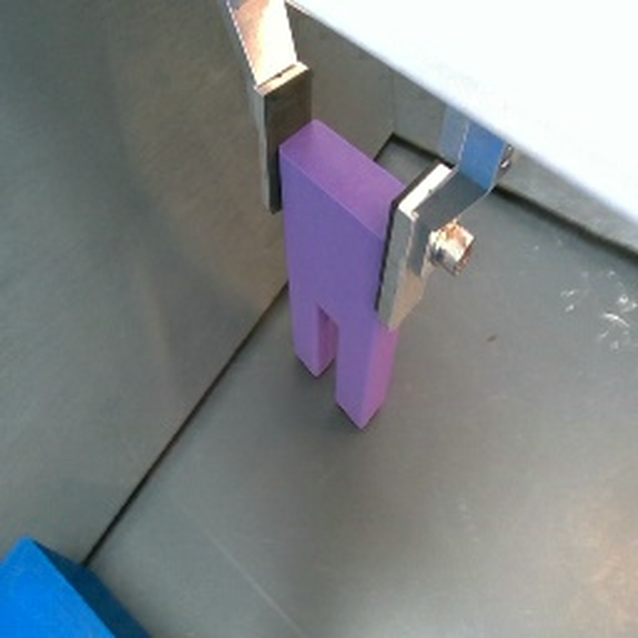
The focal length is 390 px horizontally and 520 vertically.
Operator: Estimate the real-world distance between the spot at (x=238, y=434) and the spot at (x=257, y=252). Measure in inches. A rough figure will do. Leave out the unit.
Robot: 3
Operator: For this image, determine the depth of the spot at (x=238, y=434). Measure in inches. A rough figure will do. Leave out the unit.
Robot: 8
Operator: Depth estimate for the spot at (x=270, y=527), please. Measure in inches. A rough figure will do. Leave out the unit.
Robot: 7
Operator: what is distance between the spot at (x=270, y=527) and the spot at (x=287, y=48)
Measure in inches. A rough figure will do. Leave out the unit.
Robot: 6
